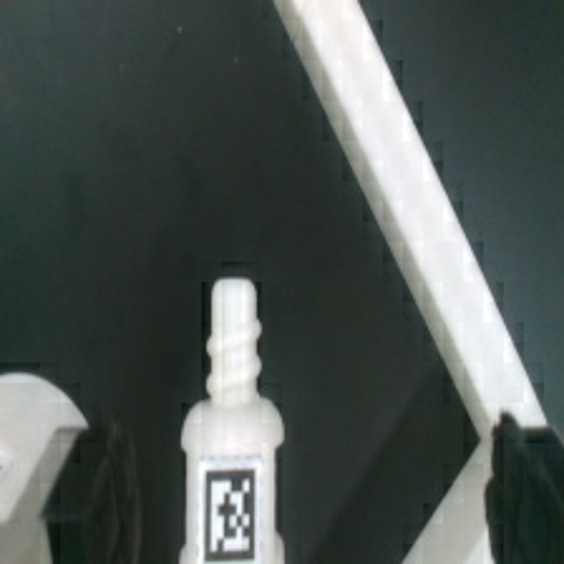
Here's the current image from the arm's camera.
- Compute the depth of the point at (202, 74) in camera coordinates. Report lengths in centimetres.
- 19.0 centimetres
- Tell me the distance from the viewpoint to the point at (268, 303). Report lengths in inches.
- 7.8 inches
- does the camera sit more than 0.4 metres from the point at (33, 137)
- No
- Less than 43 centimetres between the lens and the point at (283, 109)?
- Yes
